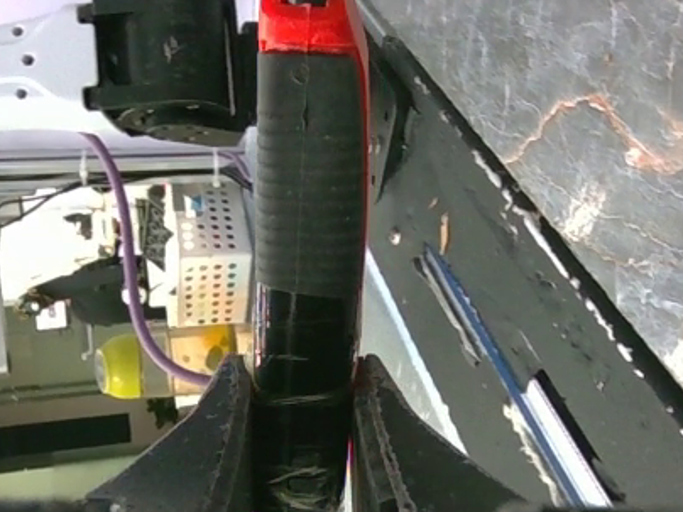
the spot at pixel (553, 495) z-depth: 27 centimeters
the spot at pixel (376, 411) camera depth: 11 centimeters
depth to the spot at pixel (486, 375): 31 centimeters
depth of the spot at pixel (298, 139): 11 centimeters
